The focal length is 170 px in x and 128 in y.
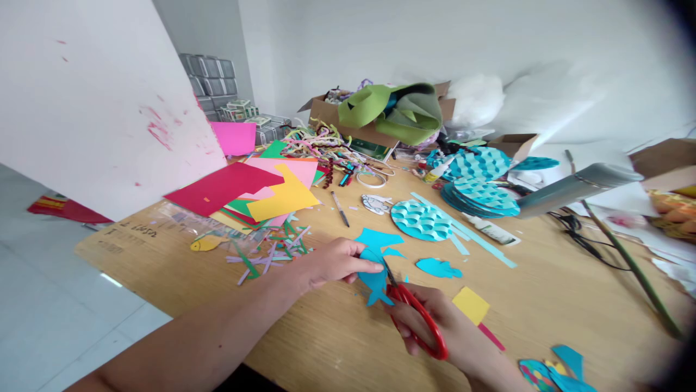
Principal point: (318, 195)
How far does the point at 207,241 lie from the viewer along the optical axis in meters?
0.31

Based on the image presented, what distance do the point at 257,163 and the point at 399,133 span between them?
0.38 metres

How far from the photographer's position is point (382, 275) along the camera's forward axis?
0.22 m

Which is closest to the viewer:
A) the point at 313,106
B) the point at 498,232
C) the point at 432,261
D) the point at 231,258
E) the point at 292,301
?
the point at 292,301

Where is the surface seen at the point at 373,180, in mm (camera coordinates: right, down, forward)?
(167, -60, 513)

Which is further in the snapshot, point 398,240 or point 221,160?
point 221,160

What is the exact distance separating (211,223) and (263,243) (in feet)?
0.38

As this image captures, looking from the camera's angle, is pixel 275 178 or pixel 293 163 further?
pixel 293 163

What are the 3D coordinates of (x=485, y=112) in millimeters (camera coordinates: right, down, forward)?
(635, -414, 645)

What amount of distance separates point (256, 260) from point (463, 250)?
417mm

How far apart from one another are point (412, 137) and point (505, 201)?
32.6 centimetres

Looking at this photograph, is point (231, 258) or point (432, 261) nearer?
point (231, 258)

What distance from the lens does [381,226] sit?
376mm

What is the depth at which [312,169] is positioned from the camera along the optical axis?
48.4 cm

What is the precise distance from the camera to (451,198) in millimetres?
469

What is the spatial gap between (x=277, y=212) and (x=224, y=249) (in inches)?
4.99

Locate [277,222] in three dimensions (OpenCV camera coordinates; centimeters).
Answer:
(-8.3, 7.3, 34.6)

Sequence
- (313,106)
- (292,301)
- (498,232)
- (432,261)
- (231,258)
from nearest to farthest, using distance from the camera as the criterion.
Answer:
(292,301) < (231,258) < (432,261) < (498,232) < (313,106)

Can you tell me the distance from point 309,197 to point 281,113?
126.3 cm

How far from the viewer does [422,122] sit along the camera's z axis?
1.284 ft

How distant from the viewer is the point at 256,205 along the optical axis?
371 mm

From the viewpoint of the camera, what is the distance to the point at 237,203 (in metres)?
0.37

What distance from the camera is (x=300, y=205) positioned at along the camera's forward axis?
386 mm
